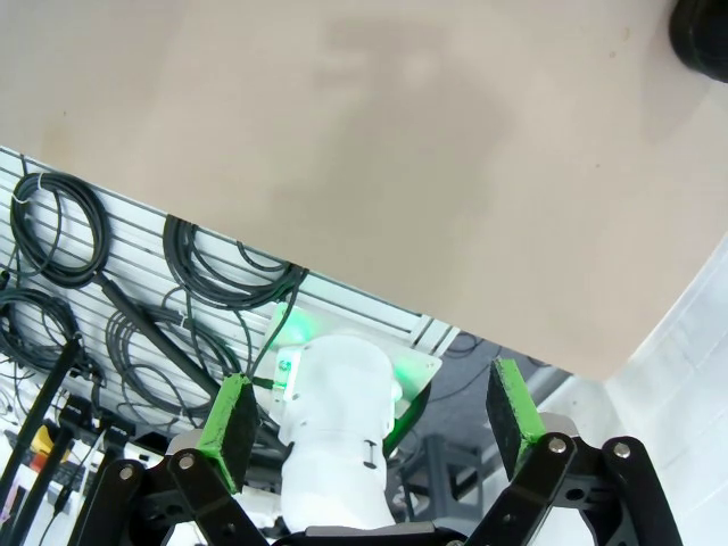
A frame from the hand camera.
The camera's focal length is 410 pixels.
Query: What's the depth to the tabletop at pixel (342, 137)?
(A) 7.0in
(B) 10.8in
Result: (B)
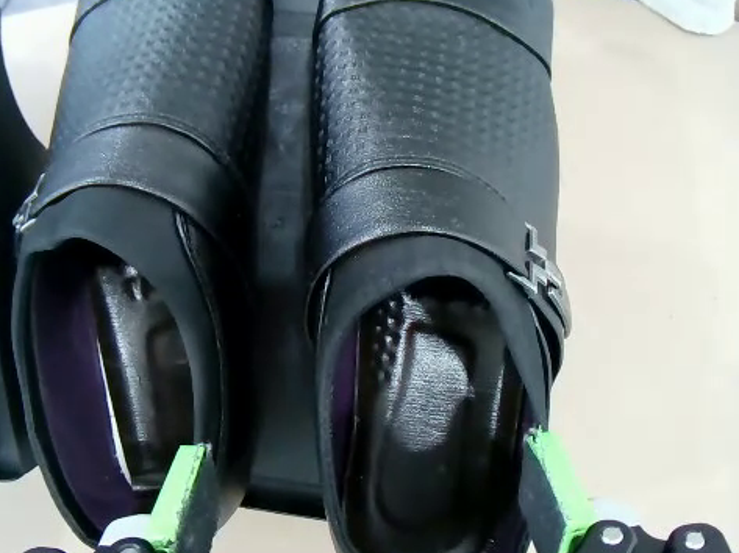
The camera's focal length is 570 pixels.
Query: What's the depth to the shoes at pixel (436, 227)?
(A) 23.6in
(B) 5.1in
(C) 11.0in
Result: (B)
